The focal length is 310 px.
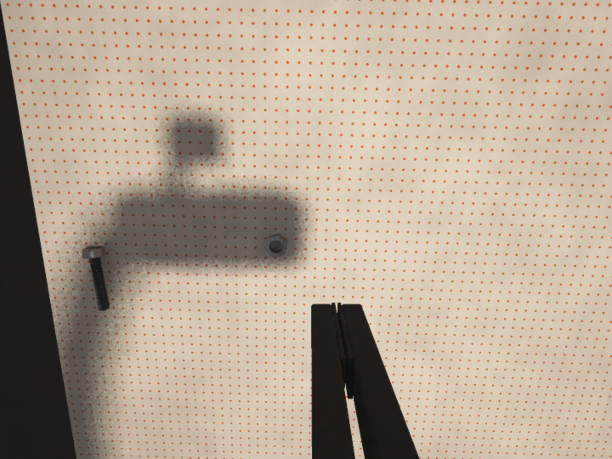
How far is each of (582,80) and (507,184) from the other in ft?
0.28

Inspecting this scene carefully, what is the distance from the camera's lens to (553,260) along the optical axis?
24.8 centimetres

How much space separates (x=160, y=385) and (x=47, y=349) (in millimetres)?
1404

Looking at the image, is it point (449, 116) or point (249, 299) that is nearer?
point (449, 116)

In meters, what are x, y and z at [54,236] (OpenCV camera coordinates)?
(-0.201, 0.006, 0.248)

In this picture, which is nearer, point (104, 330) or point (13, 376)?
point (104, 330)

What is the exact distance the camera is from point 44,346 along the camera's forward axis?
1265 mm

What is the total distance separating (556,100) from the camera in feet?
0.73

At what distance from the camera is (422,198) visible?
23.8cm

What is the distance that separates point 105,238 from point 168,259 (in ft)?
0.17

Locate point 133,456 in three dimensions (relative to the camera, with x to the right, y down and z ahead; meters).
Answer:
(-0.165, 0.215, 0.294)

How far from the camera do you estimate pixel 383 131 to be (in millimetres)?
228

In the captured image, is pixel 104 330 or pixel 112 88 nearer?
pixel 112 88

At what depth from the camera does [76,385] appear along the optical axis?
10.94 inches

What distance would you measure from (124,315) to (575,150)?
37.9 centimetres

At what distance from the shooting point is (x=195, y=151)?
0.23 m

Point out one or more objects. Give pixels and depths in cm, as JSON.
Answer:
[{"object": "bolt", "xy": [98, 274], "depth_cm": 24.4}, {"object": "nut", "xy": [272, 251], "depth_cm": 24.2}]

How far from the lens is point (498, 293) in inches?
10.02
